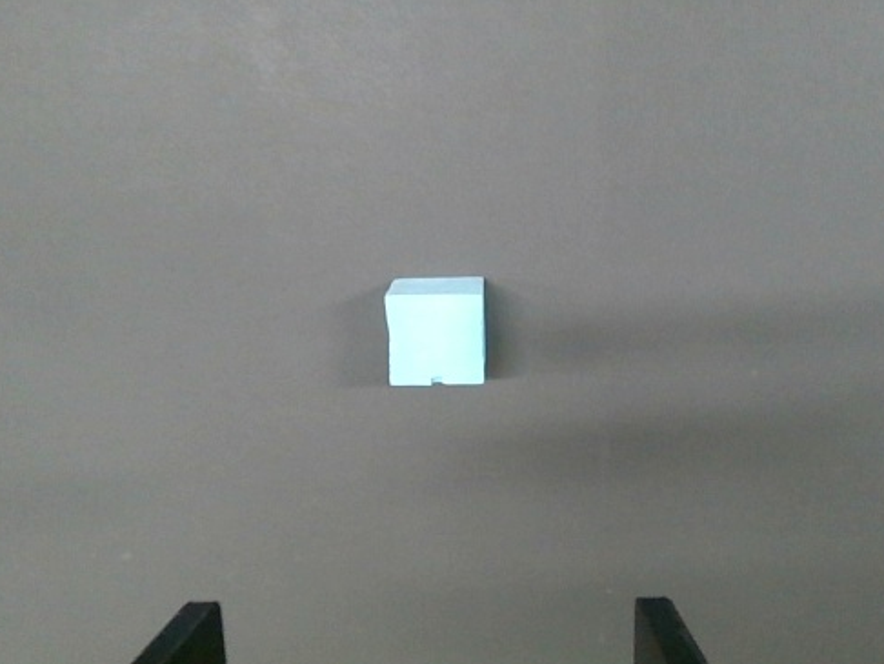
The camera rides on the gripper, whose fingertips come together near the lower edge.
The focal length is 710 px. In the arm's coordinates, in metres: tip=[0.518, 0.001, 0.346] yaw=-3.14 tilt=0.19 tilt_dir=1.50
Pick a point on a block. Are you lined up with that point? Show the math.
Block: at (437, 326)
Spot straight below the gripper: (466, 352)
Gap right in the image ≈ -0.018 m
Gap up in the image ≈ 0.016 m
Image right, in the arm's axes = (cos(yaw), sin(yaw)) = (cos(-3.14), sin(-3.14)) = (-1.000, -0.002)
Image up, in the arm's axes = (-sin(yaw), cos(yaw)) = (0.002, -1.000)
Move = gap right * image right + gap up * image up = -0.018 * (-1.000, -0.002) + 0.016 * (0.002, -1.000) = (0.018, -0.016) m
New position = tip + move = (0.518, 0.001) + (0.018, -0.016) = (0.536, -0.015) m
Distance to move = sqrt(0.018^2 + (-0.016)^2) = 0.024 m
Lined up (within 0.02 m)? 0.024 >= 0.02, so no
